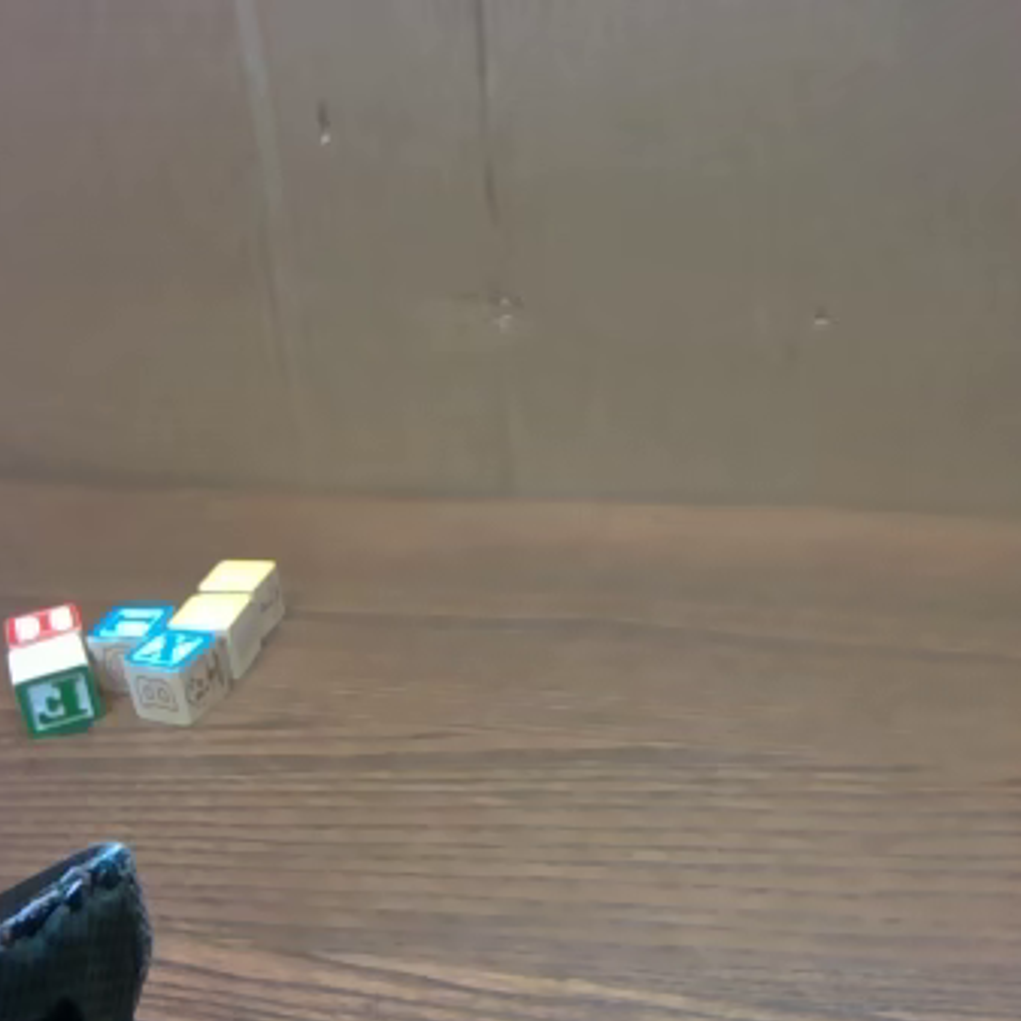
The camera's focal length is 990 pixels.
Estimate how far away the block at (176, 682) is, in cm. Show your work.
Actual span ≈ 4.2 cm
Opposite edges: (162, 631), (188, 721)
Apparent span = sqrt((188 - 162)^2 + (721 - 631)^2) = 94 px
Distance from the camera = focal length * actual span / apparent span = 990 * 4.2 / 94 = 44.2 cm
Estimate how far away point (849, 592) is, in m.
0.53
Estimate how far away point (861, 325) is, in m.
0.57
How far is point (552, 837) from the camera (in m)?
0.36
